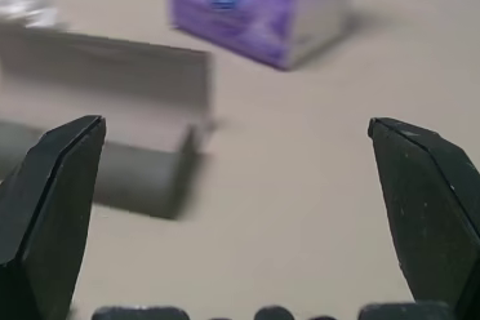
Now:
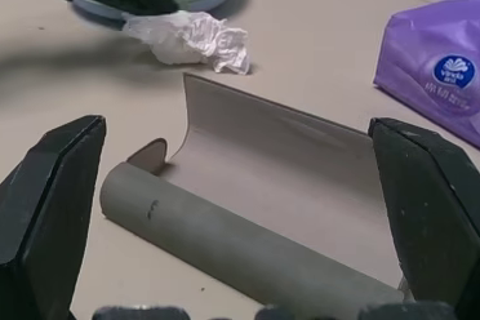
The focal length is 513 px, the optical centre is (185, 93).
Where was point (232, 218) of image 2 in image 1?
[37, 130]
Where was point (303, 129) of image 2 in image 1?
[97, 53]
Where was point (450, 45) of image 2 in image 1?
out of view
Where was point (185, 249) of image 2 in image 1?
out of view
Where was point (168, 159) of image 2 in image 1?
out of view
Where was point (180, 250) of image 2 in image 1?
out of view
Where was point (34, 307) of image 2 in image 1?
on the gripper
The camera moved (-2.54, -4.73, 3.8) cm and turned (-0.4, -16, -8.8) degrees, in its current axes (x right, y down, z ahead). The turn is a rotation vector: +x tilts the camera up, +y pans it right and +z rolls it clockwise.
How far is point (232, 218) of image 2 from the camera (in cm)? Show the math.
Match in image 1: (37, 130)
Lens distortion: small
With the camera's turn undone = (37, 130) rotated by (0.4, 16, 8.8) degrees = (180, 114)
Disparity in y = 114 - 218 = -104 px
Pixels from centre = 114 - 93 = 21 px
Depth = (focal length * move down - pixels from centre * move ahead) / disparity = (513 * (-4.73) - 21 * 3.8) / (-104) = (-2426.49 - 79.8) / (-104) = -2506.29 / (-104) = 24.1 cm
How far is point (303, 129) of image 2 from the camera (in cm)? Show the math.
Match in image 1: (97, 53)
Lens distortion: small
With the camera's turn undone = (97, 53) rotated by (0.4, 16, 8.8) degrees = (248, 48)
Disparity in y = 48 - 129 = -81 px
Pixels from centre = 48 - 93 = -45 px
Depth = (focal length * move down - pixels from centre * move ahead) / disparity = (513 * (-4.73) - (-45) * 3.8) / (-81) = (-2426.49 - (-171)) / (-81) = -2255.49 / (-81) = 27.8 cm
